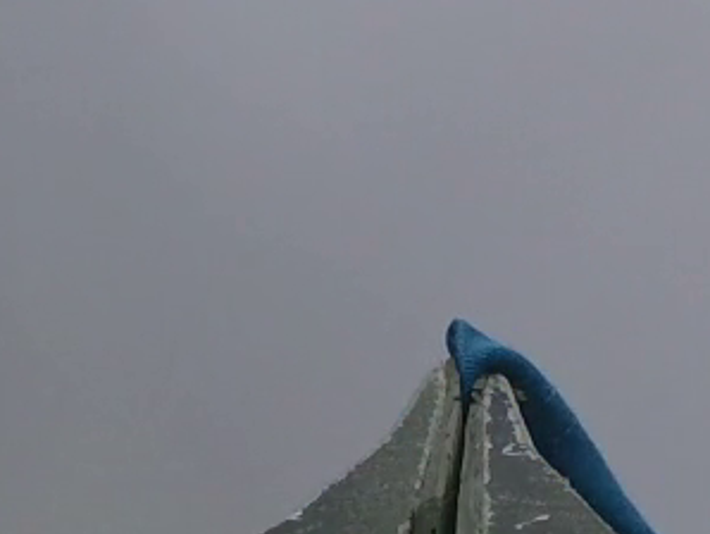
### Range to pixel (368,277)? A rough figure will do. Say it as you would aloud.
Seventy-seven centimetres.

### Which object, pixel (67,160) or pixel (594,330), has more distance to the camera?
Pixel (594,330).

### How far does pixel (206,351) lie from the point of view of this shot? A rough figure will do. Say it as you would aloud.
Seventy-six centimetres.

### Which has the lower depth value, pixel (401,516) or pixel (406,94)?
Pixel (401,516).

